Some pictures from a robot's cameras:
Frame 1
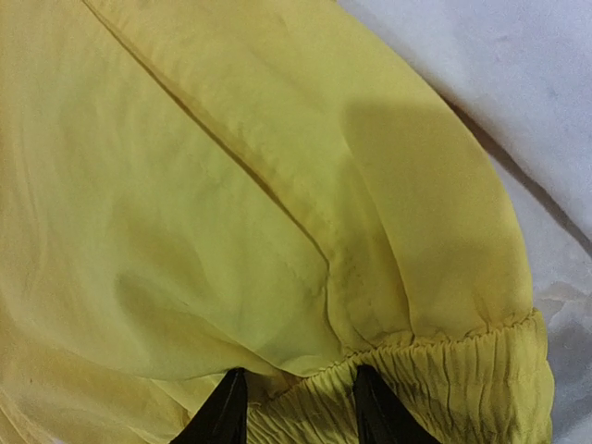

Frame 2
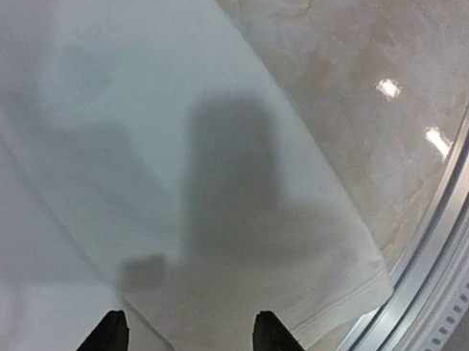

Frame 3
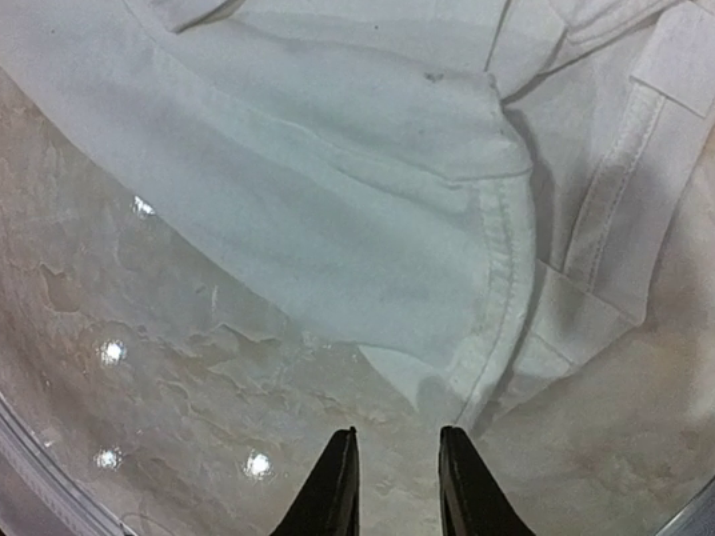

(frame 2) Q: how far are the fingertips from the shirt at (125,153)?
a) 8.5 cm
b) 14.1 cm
a
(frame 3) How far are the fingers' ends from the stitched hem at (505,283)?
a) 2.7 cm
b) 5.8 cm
b
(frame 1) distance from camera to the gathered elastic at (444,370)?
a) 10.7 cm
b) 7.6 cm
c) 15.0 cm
b
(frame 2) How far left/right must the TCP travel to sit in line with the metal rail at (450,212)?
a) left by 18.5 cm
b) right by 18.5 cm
b
